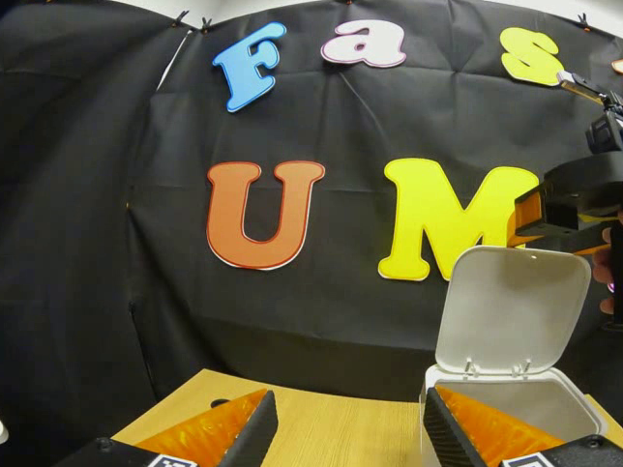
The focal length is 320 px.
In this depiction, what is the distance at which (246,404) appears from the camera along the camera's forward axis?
0.118 m

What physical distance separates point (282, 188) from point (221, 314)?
36.2 cm

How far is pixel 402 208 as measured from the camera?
2.020ft

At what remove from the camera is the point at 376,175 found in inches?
25.13

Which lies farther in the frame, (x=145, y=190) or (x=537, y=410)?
(x=145, y=190)

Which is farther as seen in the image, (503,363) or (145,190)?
(145,190)

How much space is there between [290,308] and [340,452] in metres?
0.354

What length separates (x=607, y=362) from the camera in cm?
42.2

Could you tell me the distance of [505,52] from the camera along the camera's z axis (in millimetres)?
554

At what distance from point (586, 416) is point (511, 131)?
2.119ft

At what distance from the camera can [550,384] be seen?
0.259 metres

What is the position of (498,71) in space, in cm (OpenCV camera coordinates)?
(43.4, -48.3, 56.6)

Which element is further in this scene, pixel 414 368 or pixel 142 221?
pixel 142 221

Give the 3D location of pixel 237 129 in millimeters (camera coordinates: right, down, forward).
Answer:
(-191, -299, 724)

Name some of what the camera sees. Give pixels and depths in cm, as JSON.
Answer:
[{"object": "white desktop bin", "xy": [563, 406], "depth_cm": 21.8}]

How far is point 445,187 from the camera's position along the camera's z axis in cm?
59.4

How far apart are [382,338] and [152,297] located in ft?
1.937

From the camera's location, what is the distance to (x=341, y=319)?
62.6 cm
